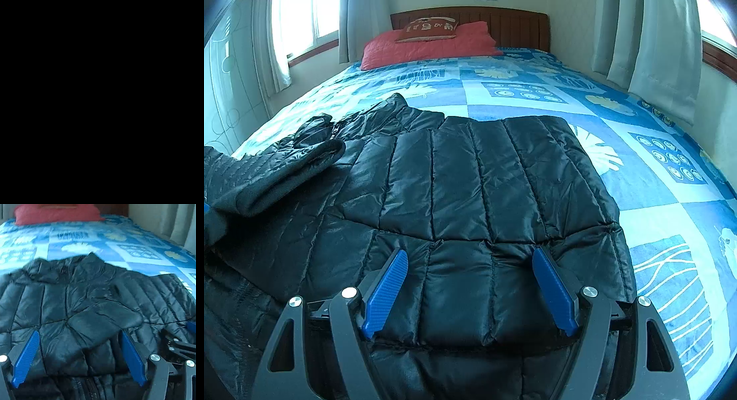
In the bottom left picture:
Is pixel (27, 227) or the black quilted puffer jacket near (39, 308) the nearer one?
The black quilted puffer jacket near (39, 308).
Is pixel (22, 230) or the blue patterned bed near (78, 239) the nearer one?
The blue patterned bed near (78, 239).
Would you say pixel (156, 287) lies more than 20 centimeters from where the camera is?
Yes.
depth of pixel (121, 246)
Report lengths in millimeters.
About 527 millimeters.
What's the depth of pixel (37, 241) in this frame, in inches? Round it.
About 20 inches.
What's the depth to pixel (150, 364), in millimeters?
About 73 millimeters.
